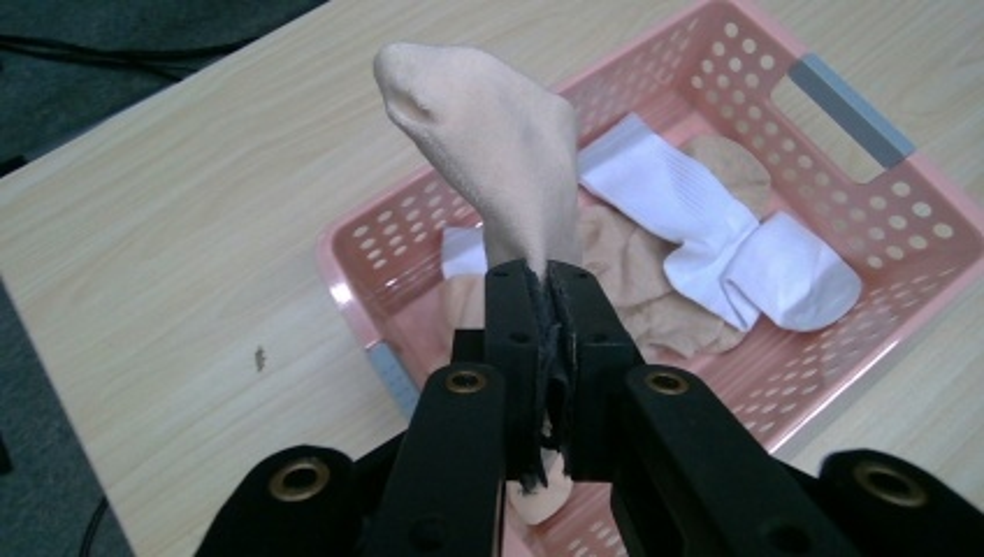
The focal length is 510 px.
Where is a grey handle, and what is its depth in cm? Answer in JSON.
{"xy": [818, 80], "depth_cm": 28.6}
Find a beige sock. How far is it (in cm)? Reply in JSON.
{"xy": [490, 126], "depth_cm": 12.0}
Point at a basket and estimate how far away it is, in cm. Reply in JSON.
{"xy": [699, 73], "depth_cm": 34.8}
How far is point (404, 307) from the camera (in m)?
0.33
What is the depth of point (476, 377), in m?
0.07
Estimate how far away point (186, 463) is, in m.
0.30
